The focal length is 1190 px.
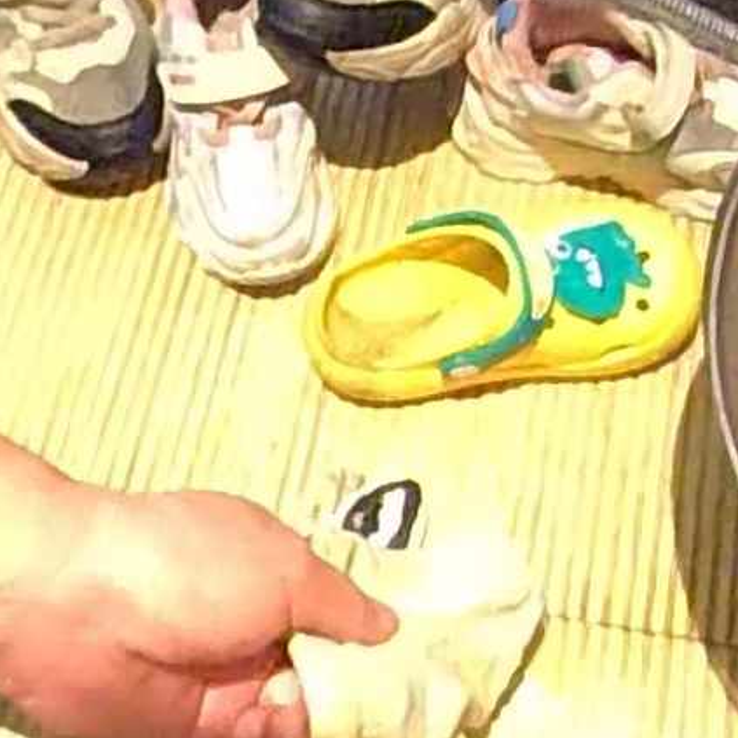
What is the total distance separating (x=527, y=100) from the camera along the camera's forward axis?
20.99 inches

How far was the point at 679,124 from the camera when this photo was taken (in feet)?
1.711

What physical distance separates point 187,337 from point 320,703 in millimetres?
283

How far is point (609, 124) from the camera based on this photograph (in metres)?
0.520

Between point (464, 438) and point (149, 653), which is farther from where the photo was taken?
point (464, 438)

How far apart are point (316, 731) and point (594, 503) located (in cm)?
22.0

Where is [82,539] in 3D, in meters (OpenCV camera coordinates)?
(-0.073, 0.044, 0.307)

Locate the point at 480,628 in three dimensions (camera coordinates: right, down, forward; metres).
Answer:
(0.040, 0.093, 0.425)

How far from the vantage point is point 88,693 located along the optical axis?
316 mm

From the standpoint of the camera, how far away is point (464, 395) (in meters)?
0.539

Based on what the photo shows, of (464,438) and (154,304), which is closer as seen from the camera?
(464,438)

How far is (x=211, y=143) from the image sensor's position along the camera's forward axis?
0.550 meters

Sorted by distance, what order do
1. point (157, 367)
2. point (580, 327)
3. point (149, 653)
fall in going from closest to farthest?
point (149, 653) → point (580, 327) → point (157, 367)

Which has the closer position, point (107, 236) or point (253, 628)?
point (253, 628)

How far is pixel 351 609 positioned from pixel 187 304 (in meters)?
0.260

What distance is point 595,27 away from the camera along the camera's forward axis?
1.783 ft

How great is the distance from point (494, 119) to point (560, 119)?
4.0 centimetres

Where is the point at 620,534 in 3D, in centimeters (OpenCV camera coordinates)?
(10.9, 7.2, 51.0)

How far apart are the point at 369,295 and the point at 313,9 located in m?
0.128

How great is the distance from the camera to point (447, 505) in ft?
1.733

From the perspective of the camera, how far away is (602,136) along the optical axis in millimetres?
528

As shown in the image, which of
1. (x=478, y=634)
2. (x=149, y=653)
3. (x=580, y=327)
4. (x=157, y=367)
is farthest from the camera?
(x=157, y=367)

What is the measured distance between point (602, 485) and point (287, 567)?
219 mm
